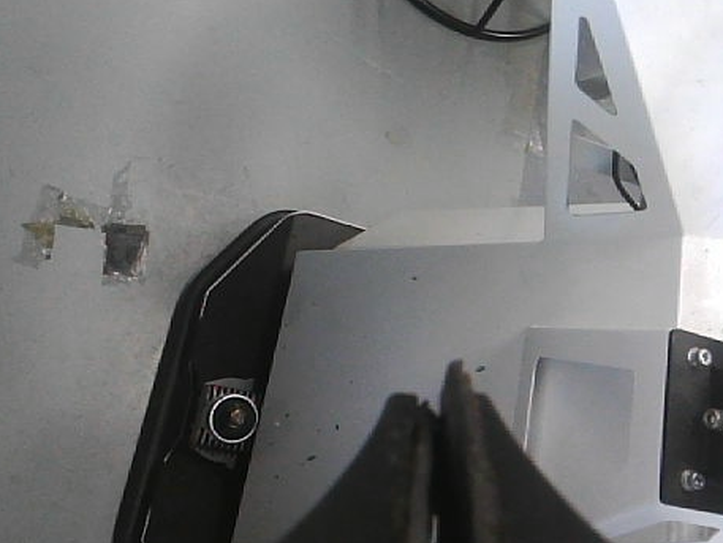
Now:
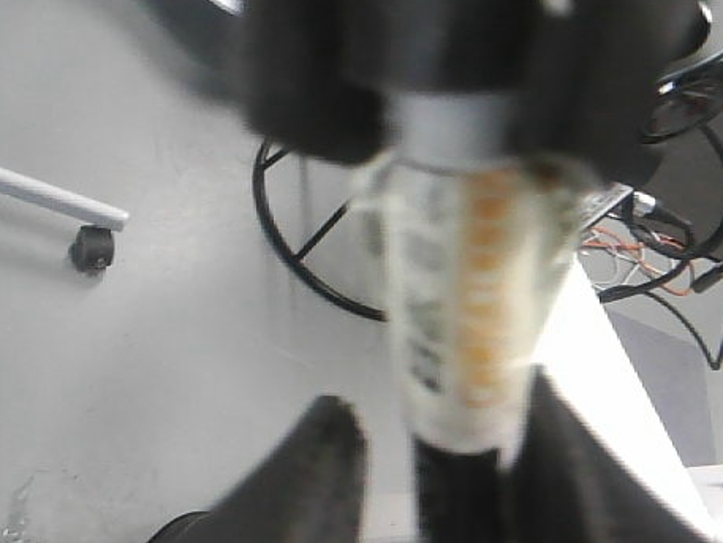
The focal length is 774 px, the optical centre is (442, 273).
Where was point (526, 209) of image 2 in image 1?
moved
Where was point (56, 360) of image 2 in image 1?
[144, 48]
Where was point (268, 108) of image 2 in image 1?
moved
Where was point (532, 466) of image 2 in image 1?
on the gripper
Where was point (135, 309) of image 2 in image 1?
[219, 1]
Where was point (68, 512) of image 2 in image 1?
[167, 198]
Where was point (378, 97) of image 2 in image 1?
moved
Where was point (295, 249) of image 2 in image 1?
out of view
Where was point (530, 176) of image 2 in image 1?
moved
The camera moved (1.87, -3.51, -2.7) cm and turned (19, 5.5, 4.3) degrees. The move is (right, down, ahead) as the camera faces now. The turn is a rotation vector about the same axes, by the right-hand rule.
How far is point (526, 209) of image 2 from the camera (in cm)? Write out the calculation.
Same point in image 1: it moved, so can't triangulate
Estimated depth: about 7.6 cm
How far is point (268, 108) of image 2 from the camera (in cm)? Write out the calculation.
Same point in image 1: it moved, so can't triangulate
Estimated depth: about 6.8 cm
